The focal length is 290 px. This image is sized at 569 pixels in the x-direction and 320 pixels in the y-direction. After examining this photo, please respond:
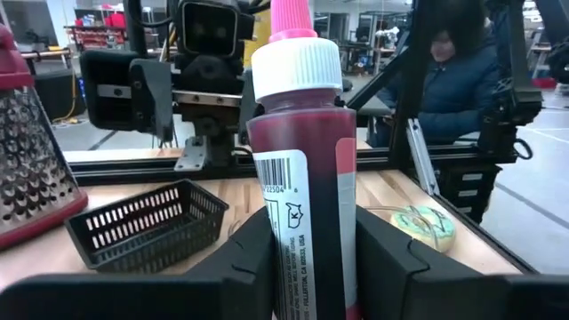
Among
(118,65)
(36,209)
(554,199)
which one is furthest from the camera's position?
(554,199)

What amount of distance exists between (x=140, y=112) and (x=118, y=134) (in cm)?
350.1

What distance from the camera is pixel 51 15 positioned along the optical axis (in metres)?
4.049

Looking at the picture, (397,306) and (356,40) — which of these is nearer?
(397,306)

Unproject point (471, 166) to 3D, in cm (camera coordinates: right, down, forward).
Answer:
(39.8, 0.9, 61.6)

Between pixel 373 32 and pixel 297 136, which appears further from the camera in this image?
pixel 373 32

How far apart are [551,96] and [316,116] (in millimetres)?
6373

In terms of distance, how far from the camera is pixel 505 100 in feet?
1.933

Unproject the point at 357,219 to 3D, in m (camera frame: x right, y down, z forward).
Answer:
(0.022, 0.017, 0.089)

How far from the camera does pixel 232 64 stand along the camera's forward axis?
0.256m

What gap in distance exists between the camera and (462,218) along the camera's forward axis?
0.437m

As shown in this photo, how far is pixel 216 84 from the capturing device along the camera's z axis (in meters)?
0.246

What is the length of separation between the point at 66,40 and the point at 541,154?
6.270 meters

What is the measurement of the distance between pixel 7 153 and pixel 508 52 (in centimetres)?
84.5

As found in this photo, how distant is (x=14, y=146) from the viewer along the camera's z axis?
13.62 inches

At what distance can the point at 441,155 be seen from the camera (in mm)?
622

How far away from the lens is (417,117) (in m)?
0.557

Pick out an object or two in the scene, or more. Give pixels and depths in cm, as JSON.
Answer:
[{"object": "red food-colouring bottle", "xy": [302, 178], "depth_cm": 7.4}]
